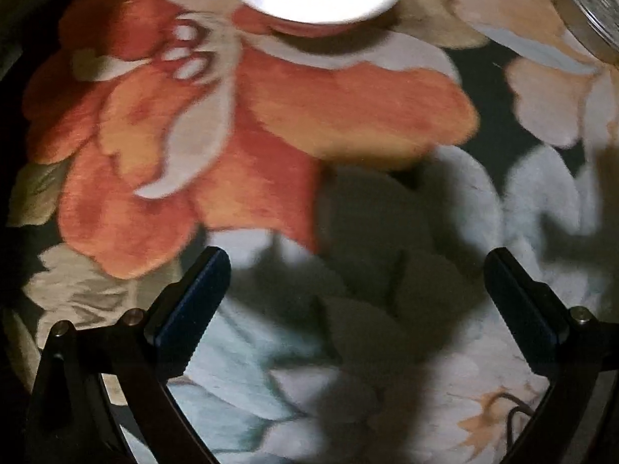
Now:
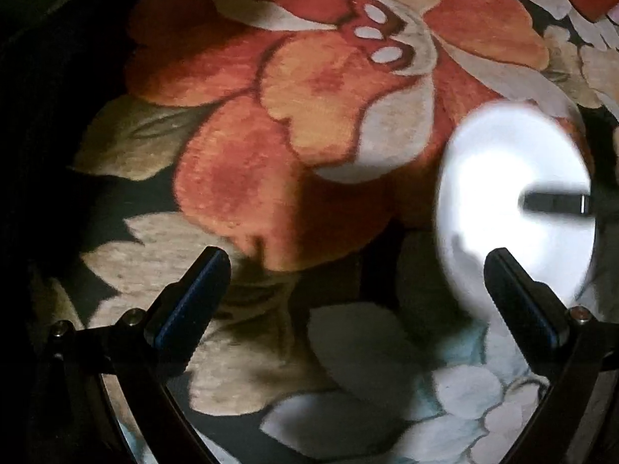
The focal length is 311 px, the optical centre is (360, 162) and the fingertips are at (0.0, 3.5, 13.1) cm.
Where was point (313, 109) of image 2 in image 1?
[131, 139]
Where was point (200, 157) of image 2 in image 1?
[69, 198]
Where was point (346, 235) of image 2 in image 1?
[164, 242]
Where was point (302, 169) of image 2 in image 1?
[128, 192]
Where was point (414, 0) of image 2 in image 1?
[223, 4]
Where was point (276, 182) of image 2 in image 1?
[113, 207]
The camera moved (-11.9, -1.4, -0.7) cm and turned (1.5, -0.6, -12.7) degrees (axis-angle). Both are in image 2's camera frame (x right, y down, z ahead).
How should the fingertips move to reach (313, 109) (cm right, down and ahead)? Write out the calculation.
Same point in image 1: (131, 139)
Lens distortion: too large to triangulate
Estimated depth: about 17.9 cm
Right of the camera = (x - centre x) * depth / focal length = (313 - 360) * 17.9 / 311 = -2.7 cm
Down from the camera = (y - centre y) * depth / focal length = (109 - 162) * 17.9 / 311 = -3.1 cm
Offset = (right, down, depth) - fingertips = (-2.7, -3.1, 17.9) - (0.0, 3.5, 13.1) = (-2.7, -6.6, 4.8) cm
Between the fingers? no
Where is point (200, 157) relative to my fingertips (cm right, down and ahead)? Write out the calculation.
Same point in image 1: (69, 198)
Lens distortion: too large to triangulate
Estimated depth: about 15.8 cm
Right of the camera: about -9.0 cm
Down from the camera: about -0.3 cm
Offset = (right, down, depth) - fingertips = (-9.0, -0.3, 15.8) - (0.0, 3.5, 13.1) = (-9.0, -3.8, 2.7) cm
Between the fingers? no
